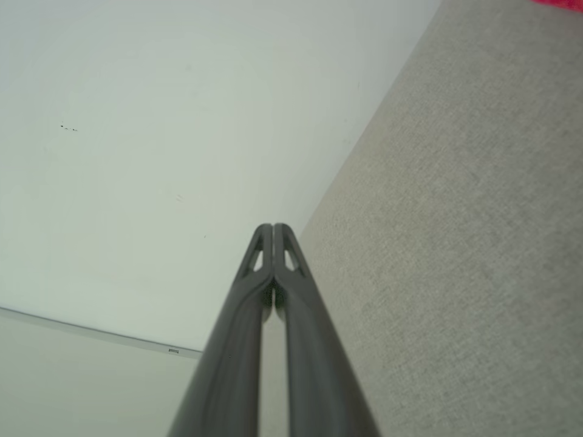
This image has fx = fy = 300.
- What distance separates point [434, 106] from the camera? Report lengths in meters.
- 0.259 m or so.
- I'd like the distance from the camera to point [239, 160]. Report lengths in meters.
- It's 0.640 m away.
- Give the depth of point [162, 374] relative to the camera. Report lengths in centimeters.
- 98.4 cm.
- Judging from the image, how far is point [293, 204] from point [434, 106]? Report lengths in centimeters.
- My estimate is 47.1 cm.
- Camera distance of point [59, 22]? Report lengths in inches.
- 19.0 in or so.
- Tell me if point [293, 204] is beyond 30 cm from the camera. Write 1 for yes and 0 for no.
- 1
